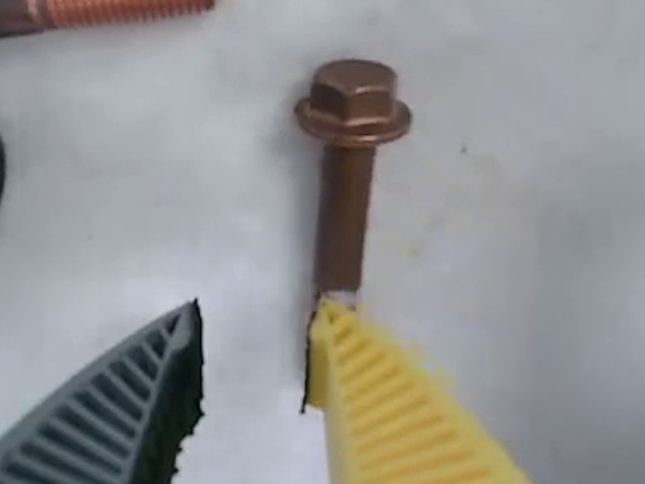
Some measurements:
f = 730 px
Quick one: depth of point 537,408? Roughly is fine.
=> ~173 mm
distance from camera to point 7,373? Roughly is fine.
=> ~162 mm
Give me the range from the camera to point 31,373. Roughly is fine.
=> ~162 mm
